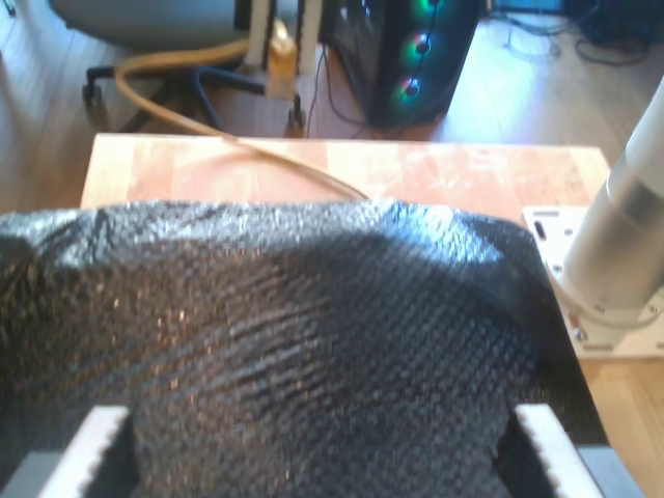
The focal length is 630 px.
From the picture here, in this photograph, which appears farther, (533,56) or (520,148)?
(533,56)

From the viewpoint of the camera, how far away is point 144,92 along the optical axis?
186.7 cm

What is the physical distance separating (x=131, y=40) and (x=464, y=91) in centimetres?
112.3

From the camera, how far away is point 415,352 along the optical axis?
0.483m

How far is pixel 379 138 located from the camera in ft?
6.112

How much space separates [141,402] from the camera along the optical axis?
0.442 metres

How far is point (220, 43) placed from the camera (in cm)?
133.8

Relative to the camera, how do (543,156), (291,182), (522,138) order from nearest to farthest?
(291,182), (543,156), (522,138)

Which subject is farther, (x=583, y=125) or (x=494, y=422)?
(x=583, y=125)

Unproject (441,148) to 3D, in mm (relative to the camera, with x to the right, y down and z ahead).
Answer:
(130, -126, 763)

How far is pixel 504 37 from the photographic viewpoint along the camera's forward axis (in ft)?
7.470

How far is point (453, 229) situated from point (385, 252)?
0.075 meters

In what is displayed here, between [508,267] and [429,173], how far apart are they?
21.6cm

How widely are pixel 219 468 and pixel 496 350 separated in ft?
0.738

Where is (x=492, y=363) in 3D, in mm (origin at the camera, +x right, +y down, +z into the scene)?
(122, 84, 487)

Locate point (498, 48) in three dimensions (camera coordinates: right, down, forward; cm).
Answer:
(57.9, -72.0, 223.5)

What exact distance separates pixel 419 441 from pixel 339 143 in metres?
0.405

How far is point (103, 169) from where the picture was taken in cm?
68.1

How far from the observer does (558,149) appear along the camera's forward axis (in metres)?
0.789

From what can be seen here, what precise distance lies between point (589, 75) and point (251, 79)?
1.194m

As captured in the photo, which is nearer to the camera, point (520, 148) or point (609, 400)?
point (609, 400)

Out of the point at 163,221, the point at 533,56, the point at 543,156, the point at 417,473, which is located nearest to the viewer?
the point at 417,473

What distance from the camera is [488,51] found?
2.213 m
